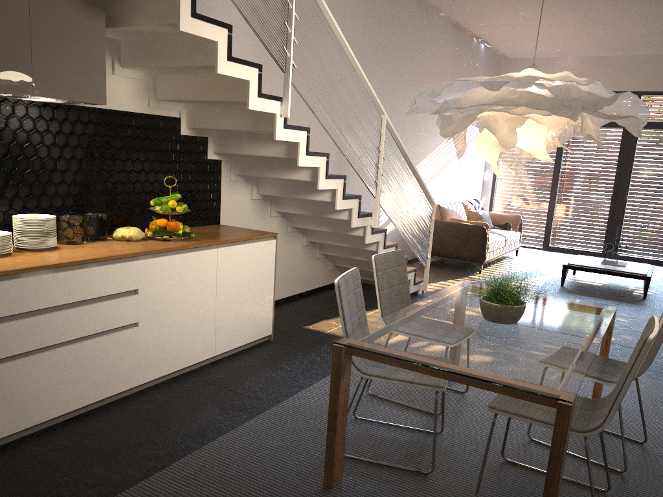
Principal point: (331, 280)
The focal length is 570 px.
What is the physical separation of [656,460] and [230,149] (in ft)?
11.6

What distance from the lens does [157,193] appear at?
13.7 feet

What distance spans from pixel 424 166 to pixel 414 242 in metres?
2.75

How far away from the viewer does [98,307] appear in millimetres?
3176

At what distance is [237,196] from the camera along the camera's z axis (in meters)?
4.97

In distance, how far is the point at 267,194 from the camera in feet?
16.7

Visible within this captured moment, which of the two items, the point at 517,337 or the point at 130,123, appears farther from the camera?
the point at 130,123

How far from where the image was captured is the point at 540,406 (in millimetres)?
2635

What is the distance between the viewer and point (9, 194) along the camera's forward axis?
128 inches

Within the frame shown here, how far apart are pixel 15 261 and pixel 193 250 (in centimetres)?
112

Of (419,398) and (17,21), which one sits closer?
(17,21)

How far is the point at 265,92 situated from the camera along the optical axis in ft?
16.6

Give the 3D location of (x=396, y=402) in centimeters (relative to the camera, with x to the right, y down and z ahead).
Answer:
(41, 78, 364)

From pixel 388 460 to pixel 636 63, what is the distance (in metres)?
9.43

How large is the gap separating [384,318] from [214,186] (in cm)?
232

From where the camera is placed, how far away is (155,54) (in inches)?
140

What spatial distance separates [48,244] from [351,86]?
2.52 metres

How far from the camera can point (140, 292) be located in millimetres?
3418

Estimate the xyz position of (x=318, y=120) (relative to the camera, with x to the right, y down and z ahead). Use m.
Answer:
(-0.09, -1.16, 4.17)

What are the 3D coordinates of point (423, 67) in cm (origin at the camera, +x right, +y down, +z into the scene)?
(127, -293, 790)

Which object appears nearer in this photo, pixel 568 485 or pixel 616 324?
pixel 568 485

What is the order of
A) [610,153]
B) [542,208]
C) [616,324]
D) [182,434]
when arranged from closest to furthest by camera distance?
1. [182,434]
2. [616,324]
3. [610,153]
4. [542,208]

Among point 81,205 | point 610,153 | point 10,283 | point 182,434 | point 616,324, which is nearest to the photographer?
point 10,283
